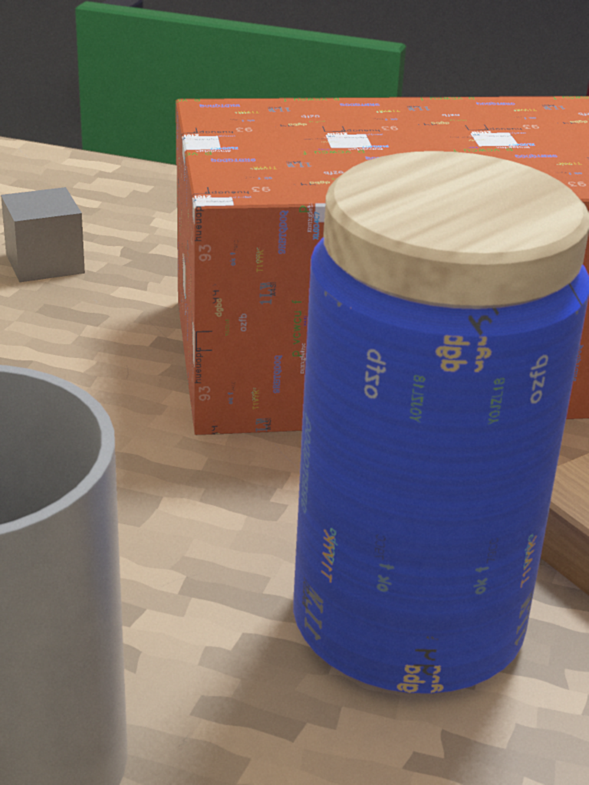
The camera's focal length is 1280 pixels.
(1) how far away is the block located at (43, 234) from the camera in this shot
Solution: 58.1 centimetres
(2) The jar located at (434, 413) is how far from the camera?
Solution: 32.0 centimetres
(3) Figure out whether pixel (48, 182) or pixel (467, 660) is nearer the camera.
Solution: Pixel (467, 660)
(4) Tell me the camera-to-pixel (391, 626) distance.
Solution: 35.9 centimetres
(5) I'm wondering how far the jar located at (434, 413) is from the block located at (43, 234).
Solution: 31.1 centimetres
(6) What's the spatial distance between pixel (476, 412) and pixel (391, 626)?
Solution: 7.5 centimetres
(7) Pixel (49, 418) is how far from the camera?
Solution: 32.8 centimetres
